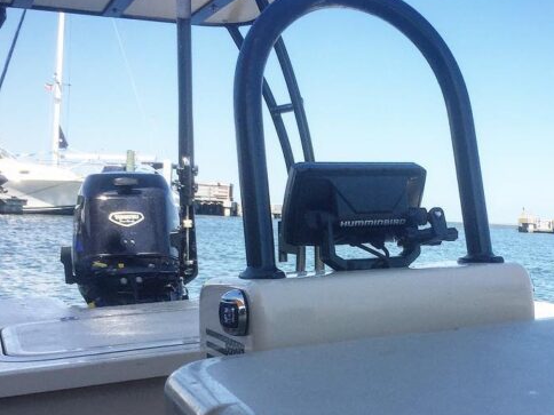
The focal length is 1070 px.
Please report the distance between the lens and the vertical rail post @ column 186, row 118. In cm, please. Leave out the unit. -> 384
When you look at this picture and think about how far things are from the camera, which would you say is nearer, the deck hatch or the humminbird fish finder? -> humminbird fish finder
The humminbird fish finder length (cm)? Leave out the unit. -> 32
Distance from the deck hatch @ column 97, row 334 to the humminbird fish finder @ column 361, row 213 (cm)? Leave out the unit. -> 115
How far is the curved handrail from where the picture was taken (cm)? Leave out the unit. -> 190
